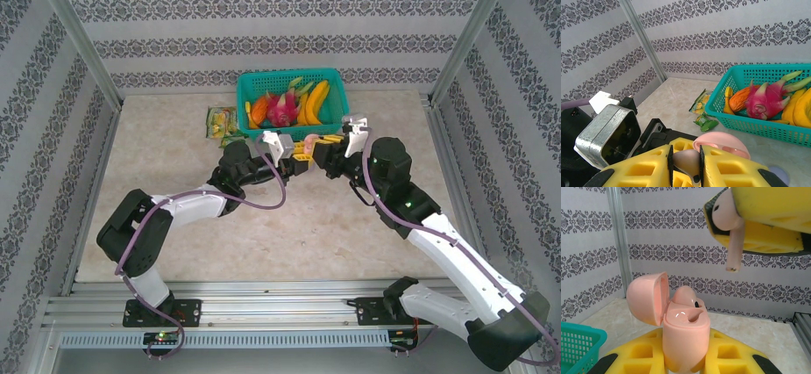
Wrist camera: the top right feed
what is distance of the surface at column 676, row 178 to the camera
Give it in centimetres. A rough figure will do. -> 13 cm
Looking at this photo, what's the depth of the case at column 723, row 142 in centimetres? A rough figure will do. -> 12 cm
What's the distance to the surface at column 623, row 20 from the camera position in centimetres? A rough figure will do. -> 74 cm
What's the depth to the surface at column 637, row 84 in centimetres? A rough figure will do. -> 86 cm
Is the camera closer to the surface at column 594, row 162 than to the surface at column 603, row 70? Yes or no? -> yes
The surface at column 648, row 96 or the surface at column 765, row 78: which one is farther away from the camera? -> the surface at column 648, row 96
